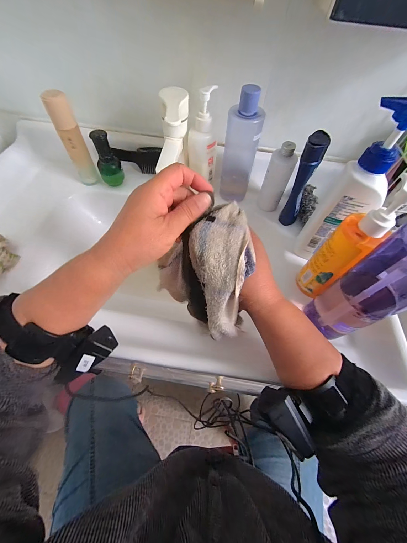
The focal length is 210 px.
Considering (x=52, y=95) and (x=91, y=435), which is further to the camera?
(x=91, y=435)

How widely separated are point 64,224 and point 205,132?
0.339 m

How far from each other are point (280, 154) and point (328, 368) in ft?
1.175

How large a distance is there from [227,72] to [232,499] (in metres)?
0.646

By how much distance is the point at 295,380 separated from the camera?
0.230 m

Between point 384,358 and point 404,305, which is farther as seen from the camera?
point 384,358

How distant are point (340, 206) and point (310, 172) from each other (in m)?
0.092

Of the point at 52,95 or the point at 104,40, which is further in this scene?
the point at 104,40

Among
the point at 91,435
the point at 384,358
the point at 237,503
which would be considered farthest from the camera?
the point at 91,435

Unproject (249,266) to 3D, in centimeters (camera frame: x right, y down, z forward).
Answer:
(4.9, -0.5, 22.5)

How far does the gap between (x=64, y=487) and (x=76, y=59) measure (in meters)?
0.840

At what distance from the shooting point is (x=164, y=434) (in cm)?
90.0

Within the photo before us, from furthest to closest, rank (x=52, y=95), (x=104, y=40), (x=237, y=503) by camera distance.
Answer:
1. (x=104, y=40)
2. (x=52, y=95)
3. (x=237, y=503)

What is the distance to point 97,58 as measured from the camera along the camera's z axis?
1.356ft

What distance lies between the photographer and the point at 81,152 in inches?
17.19

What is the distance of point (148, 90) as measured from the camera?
0.437 m

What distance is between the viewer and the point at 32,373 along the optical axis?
0.660 feet

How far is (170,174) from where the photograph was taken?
211mm

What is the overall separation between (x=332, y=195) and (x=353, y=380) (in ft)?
0.799

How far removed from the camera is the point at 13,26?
385 millimetres

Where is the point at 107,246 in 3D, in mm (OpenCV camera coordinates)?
(-88, -23, 196)

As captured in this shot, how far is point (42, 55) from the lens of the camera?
416 mm

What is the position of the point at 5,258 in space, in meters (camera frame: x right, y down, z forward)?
(-0.342, -0.022, 0.368)
